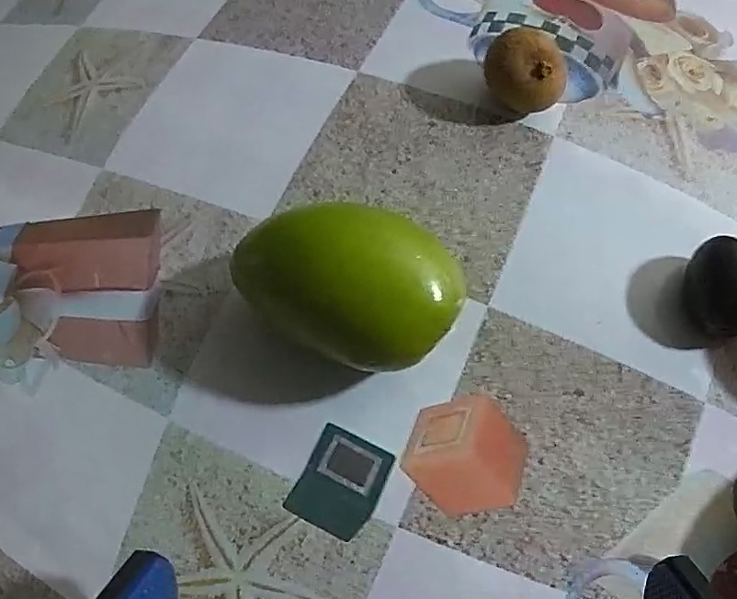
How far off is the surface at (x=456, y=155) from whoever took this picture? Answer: About 16.2cm.
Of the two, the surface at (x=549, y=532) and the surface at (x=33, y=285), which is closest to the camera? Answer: the surface at (x=549, y=532)
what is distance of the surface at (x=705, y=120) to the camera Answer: It's roughly 16.2cm from the lens.
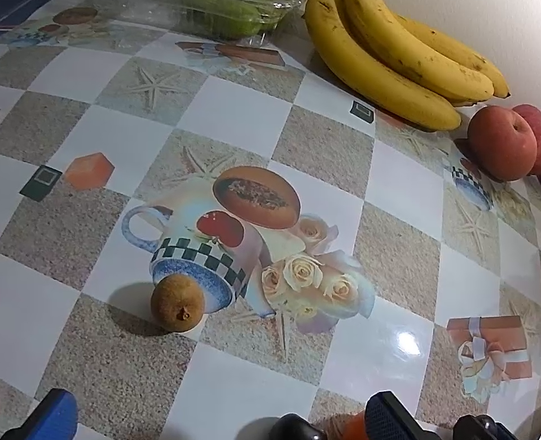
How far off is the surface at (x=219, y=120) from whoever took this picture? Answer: About 22.9cm.
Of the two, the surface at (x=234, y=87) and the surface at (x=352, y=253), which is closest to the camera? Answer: the surface at (x=352, y=253)
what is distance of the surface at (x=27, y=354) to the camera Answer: It's roughly 13.1cm from the lens.
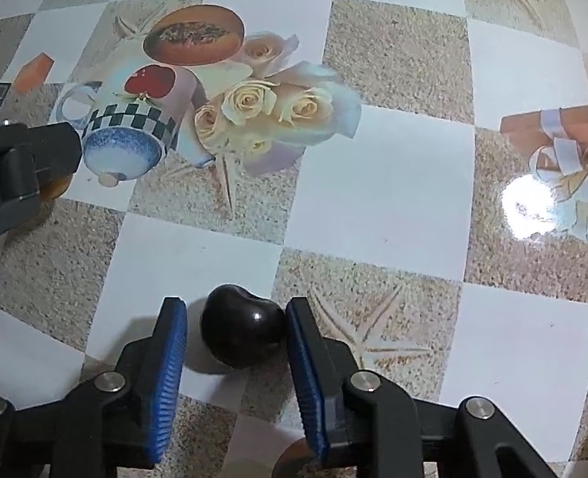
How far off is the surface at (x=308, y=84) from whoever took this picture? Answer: About 15.0cm.
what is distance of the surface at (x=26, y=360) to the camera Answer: It's roughly 13.6cm from the lens.
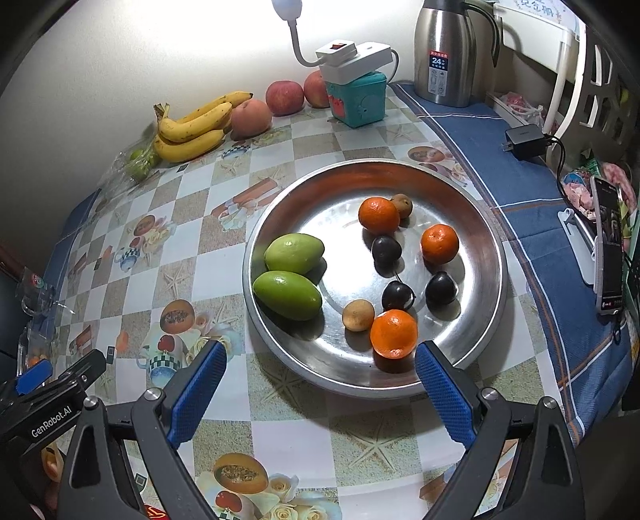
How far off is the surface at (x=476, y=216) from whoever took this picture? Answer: About 19.5cm.
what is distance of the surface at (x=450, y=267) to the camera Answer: It's roughly 20.7cm from the lens.
